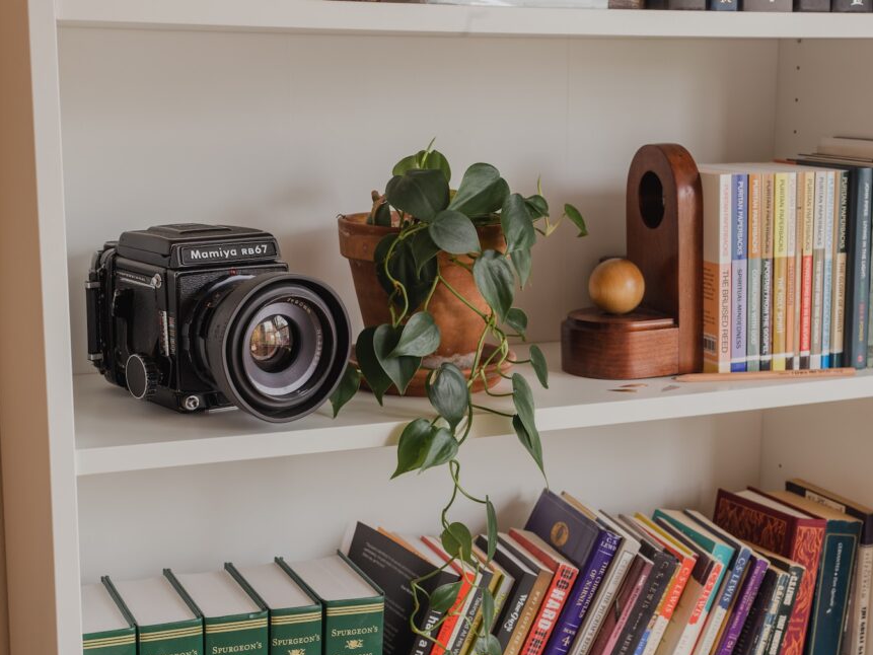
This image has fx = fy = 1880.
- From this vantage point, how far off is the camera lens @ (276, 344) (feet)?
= 4.9
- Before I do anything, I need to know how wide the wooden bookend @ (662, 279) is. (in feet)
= 0.4
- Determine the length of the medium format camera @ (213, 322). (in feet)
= 0.7
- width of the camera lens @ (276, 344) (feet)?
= 0.4
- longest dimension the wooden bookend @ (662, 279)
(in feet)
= 0.7
